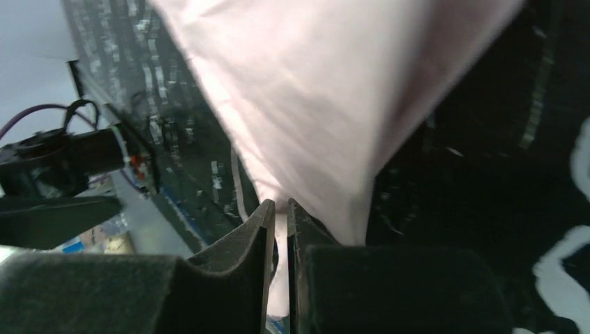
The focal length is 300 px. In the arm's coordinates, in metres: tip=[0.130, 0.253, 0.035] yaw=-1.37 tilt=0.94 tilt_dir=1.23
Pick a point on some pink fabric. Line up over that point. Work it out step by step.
Pink fabric: at (324, 73)
Going straight down, the gripper lands at: (308, 192)
Gap right in the picture ~ 0.009 m
Gap up in the picture ~ 0.063 m
Picture right, in the arm's axes = (cos(yaw), sin(yaw)) = (cos(-1.37), sin(-1.37)) = (0.199, -0.980)
Picture up, in the arm's axes = (-sin(yaw), cos(yaw)) = (0.980, 0.199)
Move = gap right * picture right + gap up * picture up = 0.009 * (0.199, -0.980) + 0.063 * (0.980, 0.199) = (0.064, 0.004) m
New position = tip + move = (0.130, 0.253) + (0.064, 0.004) = (0.194, 0.257) m
Distance to move = sqrt(0.064**2 + 0.004**2) = 0.064 m
Lined up to begin with (within 0.02 m)? 0.064 >= 0.02, so no
